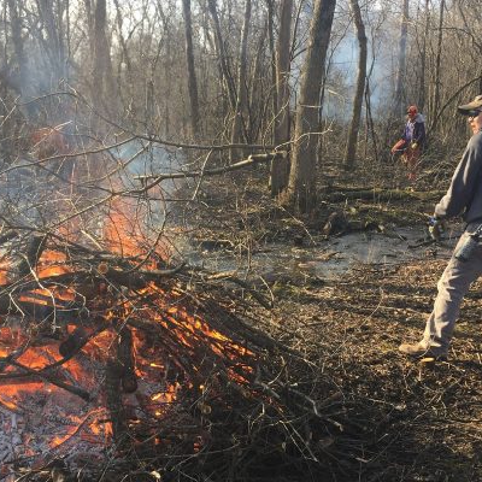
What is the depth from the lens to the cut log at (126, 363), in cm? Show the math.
Opposite edges: (122, 327), (129, 393)
Physical size parallel to the image plane ≈ 35.9 cm
Size in pixels = √((129 − 122)² + (393 − 327)²) = 66 px
Focal length ≈ 600 px
Distance = focal length × physical size ÷ size in pixels = 600 × 35.9 ÷ 66 = 326.4 cm
